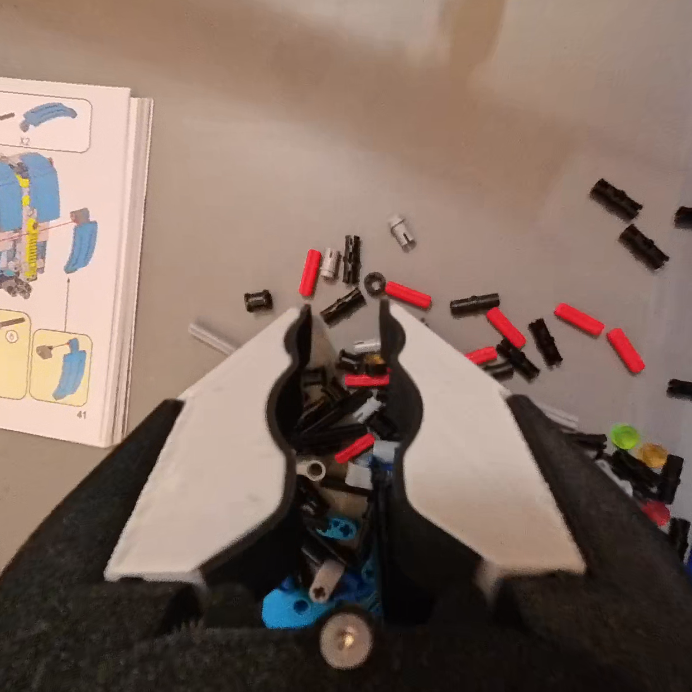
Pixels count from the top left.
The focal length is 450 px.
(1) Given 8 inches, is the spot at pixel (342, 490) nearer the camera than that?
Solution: yes
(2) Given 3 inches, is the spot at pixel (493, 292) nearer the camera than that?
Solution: no
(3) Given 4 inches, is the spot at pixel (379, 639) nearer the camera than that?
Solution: yes
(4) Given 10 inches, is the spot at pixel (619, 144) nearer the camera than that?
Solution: yes
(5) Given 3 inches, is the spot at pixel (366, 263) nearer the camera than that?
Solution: no
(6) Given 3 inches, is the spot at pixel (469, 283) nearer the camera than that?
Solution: no
